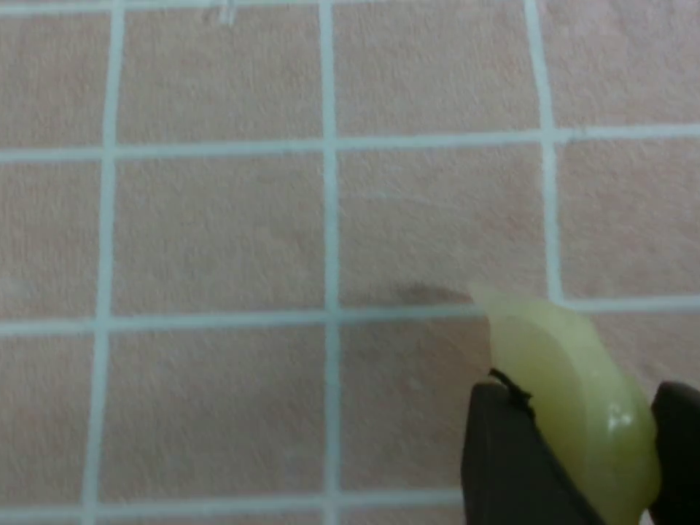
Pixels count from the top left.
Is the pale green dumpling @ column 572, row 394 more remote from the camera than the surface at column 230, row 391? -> no
